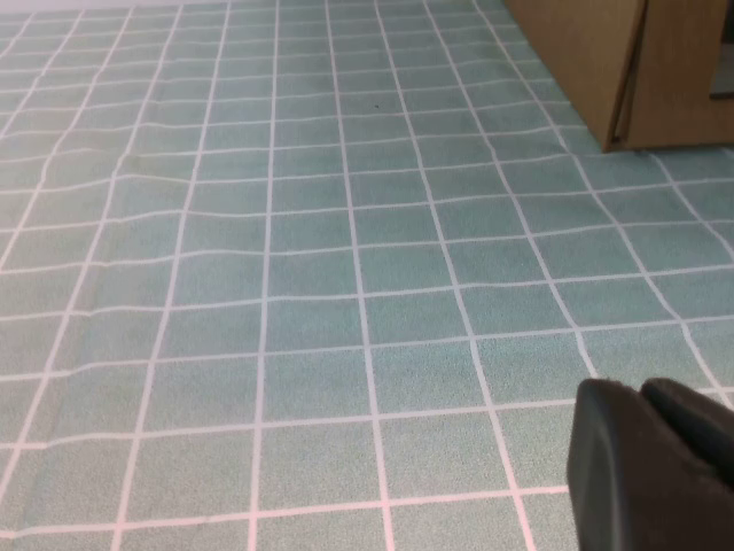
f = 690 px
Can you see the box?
Yes.
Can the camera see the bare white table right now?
No.
